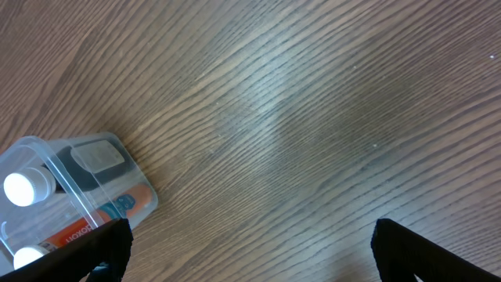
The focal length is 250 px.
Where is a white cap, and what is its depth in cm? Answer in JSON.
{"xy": [30, 183], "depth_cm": 20.5}
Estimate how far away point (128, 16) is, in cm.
27.4
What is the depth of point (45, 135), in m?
0.338
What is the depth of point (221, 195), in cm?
29.5
